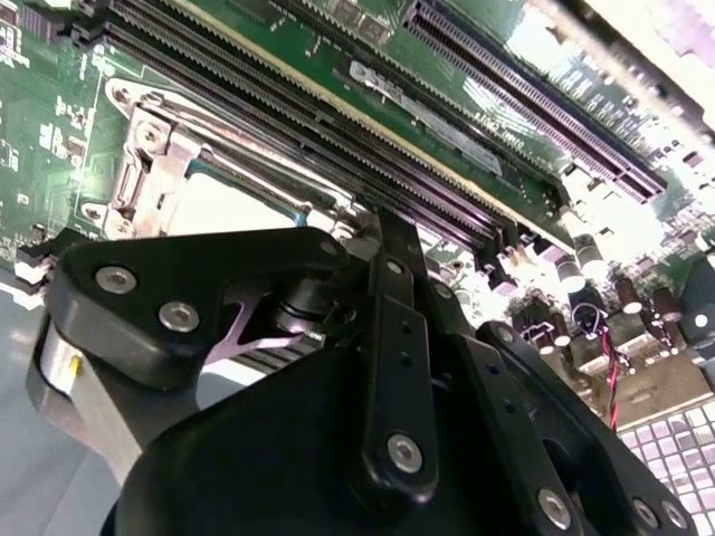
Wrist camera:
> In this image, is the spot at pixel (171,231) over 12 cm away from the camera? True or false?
True.
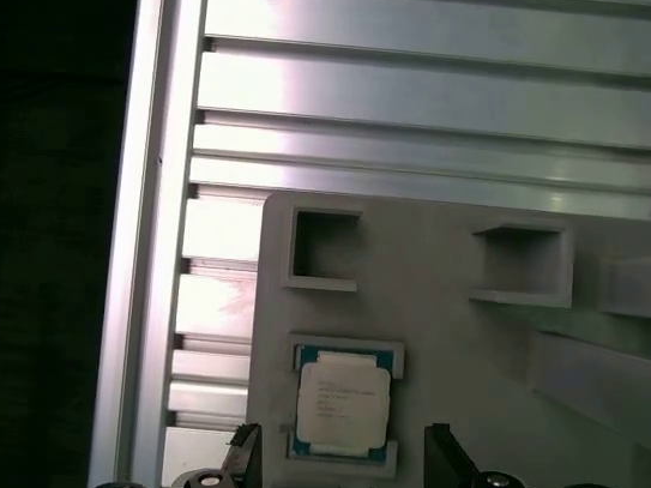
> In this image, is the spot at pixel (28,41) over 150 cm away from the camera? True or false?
False.
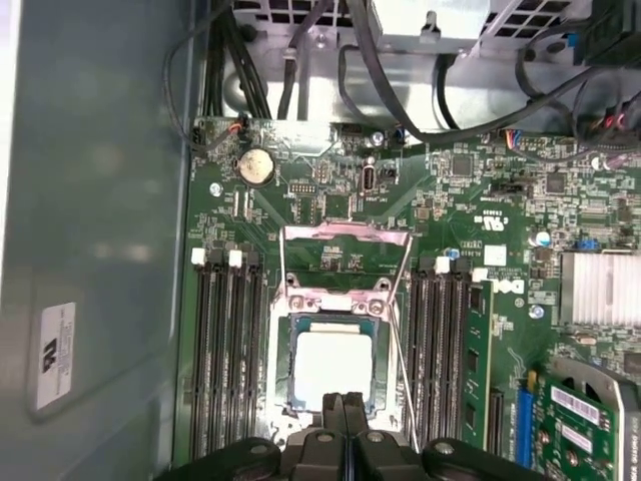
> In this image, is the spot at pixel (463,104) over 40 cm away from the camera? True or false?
False.
